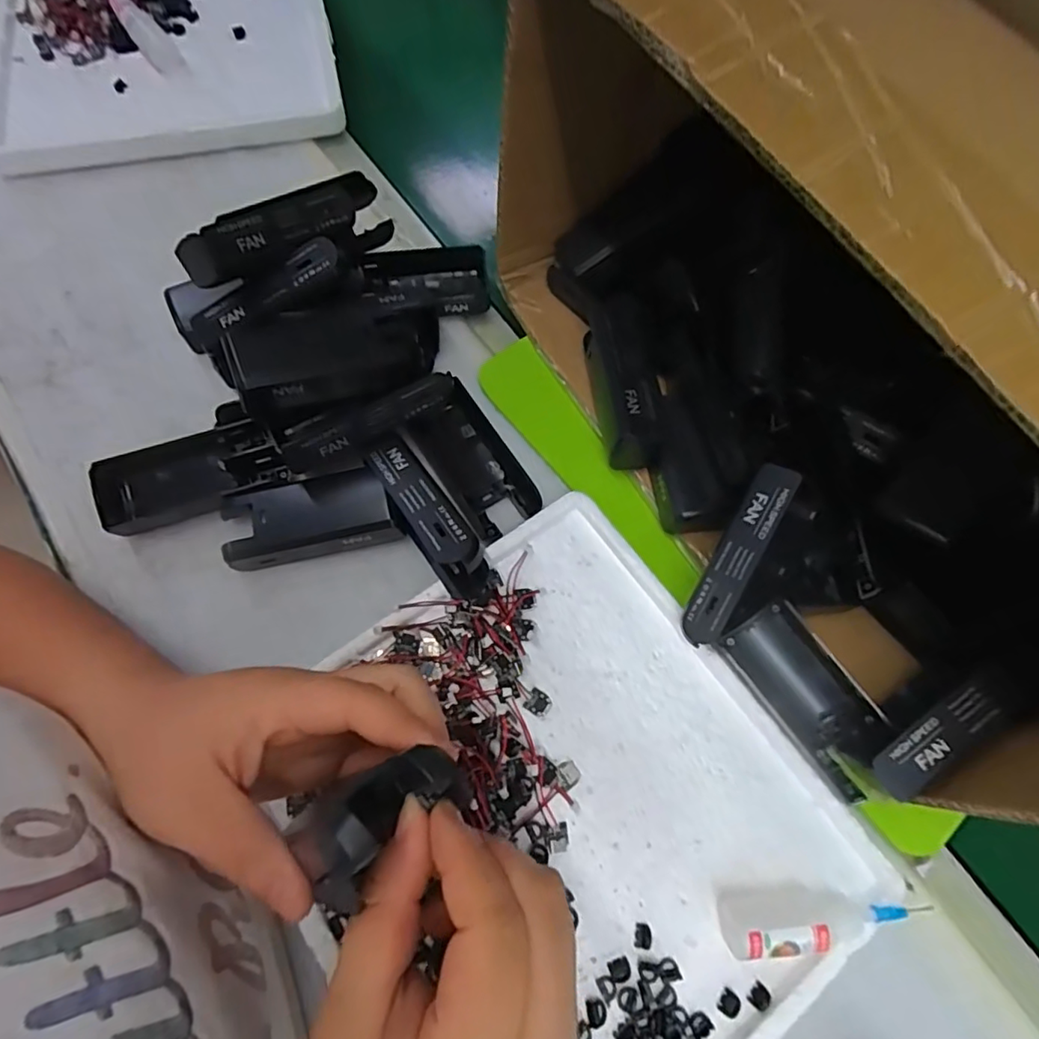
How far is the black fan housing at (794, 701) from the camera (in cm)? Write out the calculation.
Endpoints: (729, 631), (863, 795)
True span ≈ 11.4 cm
Span in the image = √((863 − 729)² + (795 − 631)²) = 212 px
Focal length ≈ 580 px
Distance = focal length × true span ÷ span in the image = 580 × 11.4 ÷ 212 = 31.2 cm
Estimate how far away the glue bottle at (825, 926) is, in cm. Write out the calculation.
Endpoints: (719, 924), (909, 914)
True span ≈ 9.3 cm
Span in the image = √((909 − 719)² + (924 − 914)²) = 190 px
Distance = focal length × true span ÷ span in the image = 580 × 9.3 ÷ 190 = 28.4 cm
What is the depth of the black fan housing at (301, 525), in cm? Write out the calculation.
Endpoints: (222, 546), (390, 508)
True span ≈ 10.6 cm
Span in the image = √((390 − 222)² + (546 − 508)²) = 172 px
Distance = focal length × true span ÷ span in the image = 580 × 10.6 ÷ 172 = 35.7 cm
